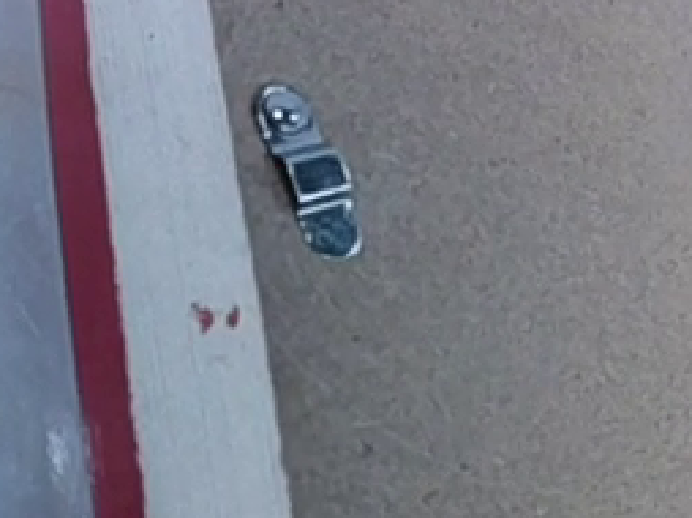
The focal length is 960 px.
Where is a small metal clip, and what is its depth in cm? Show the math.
Position in the image: (320, 178)
Edge pixels: (276, 85), (349, 255)
Span in pixels = √((349 - 276)² + (255 - 85)²) = 185 px
Actual span ≈ 2.4 cm
Depth = focal length · actual span / span in pixels = 960 · 2.4 / 185 = 12.5 cm
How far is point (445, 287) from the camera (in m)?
0.124
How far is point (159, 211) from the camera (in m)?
0.102
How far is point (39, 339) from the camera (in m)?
0.111
